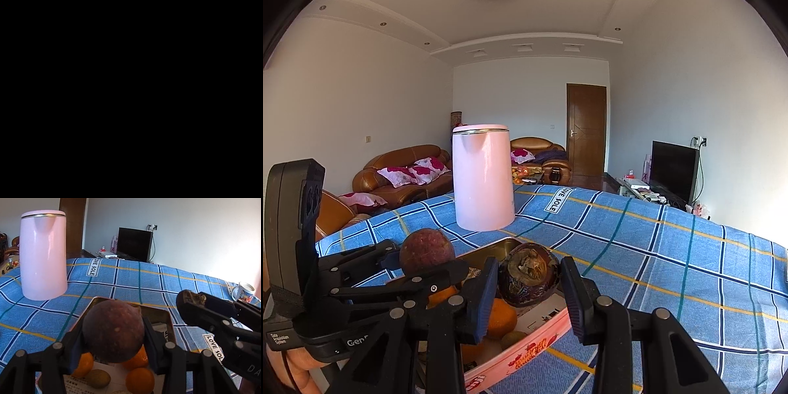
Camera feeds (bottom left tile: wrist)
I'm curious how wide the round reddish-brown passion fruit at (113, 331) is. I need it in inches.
1.7 inches
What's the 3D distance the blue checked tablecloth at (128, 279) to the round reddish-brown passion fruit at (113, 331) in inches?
13.7 inches
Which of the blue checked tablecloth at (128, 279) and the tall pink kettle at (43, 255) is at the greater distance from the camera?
the blue checked tablecloth
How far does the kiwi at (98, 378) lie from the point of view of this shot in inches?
4.9 inches
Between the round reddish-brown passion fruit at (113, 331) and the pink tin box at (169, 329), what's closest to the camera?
the round reddish-brown passion fruit
